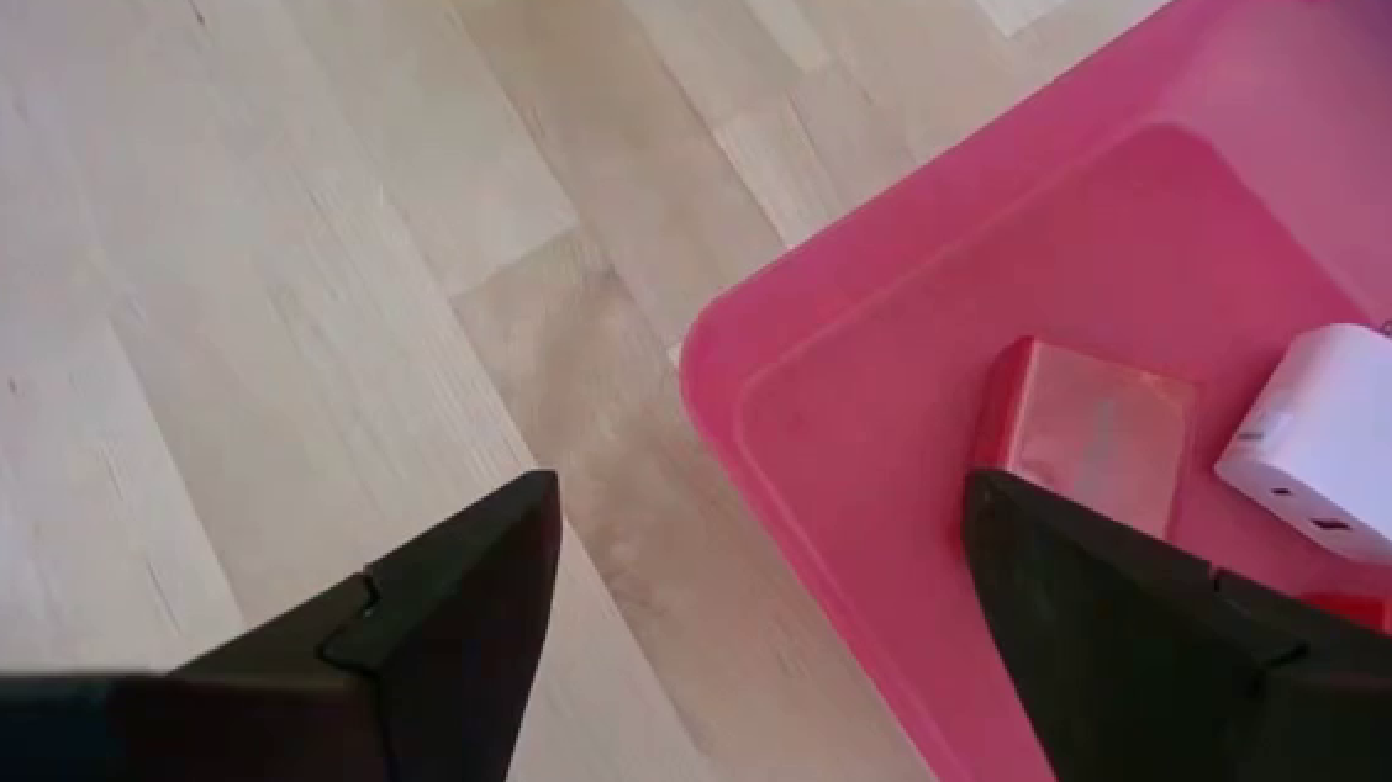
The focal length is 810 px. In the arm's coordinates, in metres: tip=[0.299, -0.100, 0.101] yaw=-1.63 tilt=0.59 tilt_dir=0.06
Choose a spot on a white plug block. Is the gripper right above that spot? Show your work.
White plug block: pixel (1356, 442)
Going straight down, the gripper lands at: (767, 534)
Error right in the image ≈ 0.140 m
Error up in the image ≈ 0.020 m
Image right, in the arm's axes = (cos(yaw), sin(yaw)) = (cos(-1.63), sin(-1.63)) = (-0.059, -0.998)
Image up, in the arm's axes = (-sin(yaw), cos(yaw)) = (0.998, -0.059)
Move = error right × image right + error up × image up = 0.140 × (-0.059, -0.998) + 0.020 × (0.998, -0.059) = (0.012, -0.141) m
New position = tip + move = (0.299, -0.100) + (0.012, -0.141) = (0.311, -0.241) m
Length of the move = √(0.012² + (-0.141)²) = 0.142 m
Lined up (within 0.02 m)? 0.142 ≥ 0.02, so no
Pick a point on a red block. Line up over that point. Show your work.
Red block: pixel (1089, 432)
Going straight down, the gripper lands at: (767, 534)
Error right in the image ≈ 0.079 m
Error up in the image ≈ 0.023 m
Image right, in the arm's axes = (cos(yaw), sin(yaw)) = (cos(-1.63), sin(-1.63)) = (-0.059, -0.998)
Image up, in the arm's axes = (-sin(yaw), cos(yaw)) = (0.998, -0.059)
Move = error right × image right + error up × image up = 0.079 × (-0.059, -0.998) + 0.023 × (0.998, -0.059) = (0.018, -0.080) m
New position = tip + move = (0.299, -0.100) + (0.018, -0.080) = (0.317, -0.180) m
Length of the move = √(0.018² + (-0.080)²) = 0.082 m
Lined up before the move (within 0.02 m)? 0.082 ≥ 0.02, so no
